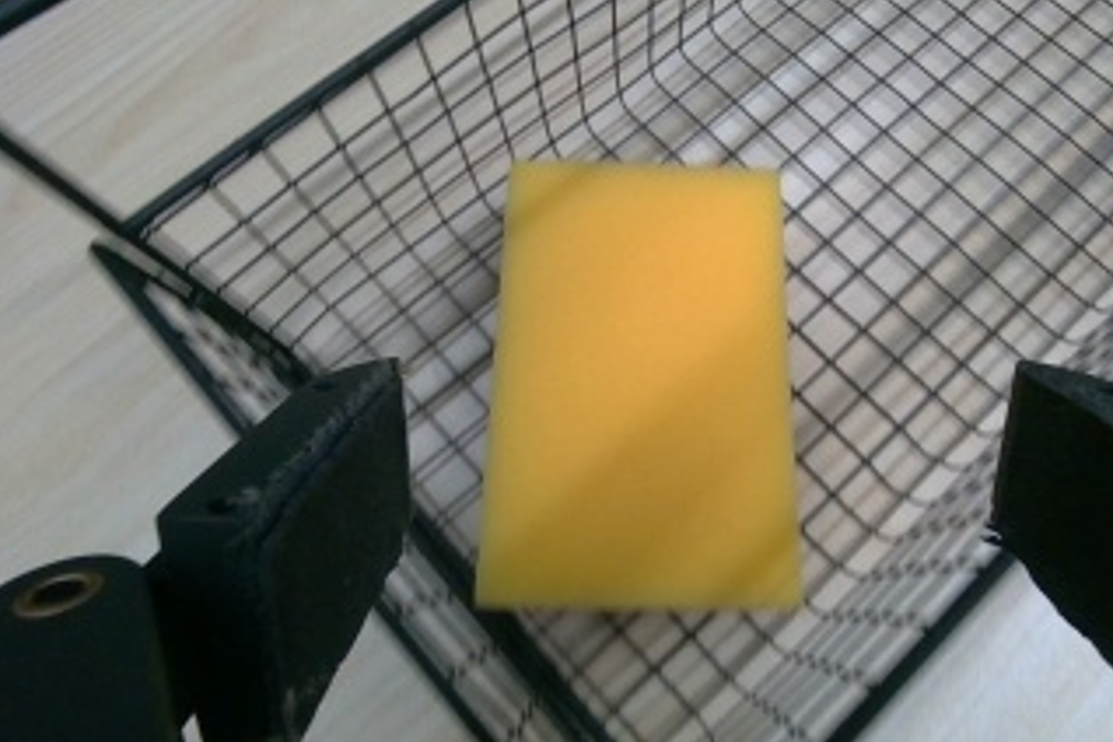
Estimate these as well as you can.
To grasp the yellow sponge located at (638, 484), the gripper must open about 64 mm.
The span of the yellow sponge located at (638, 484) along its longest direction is 102 mm.
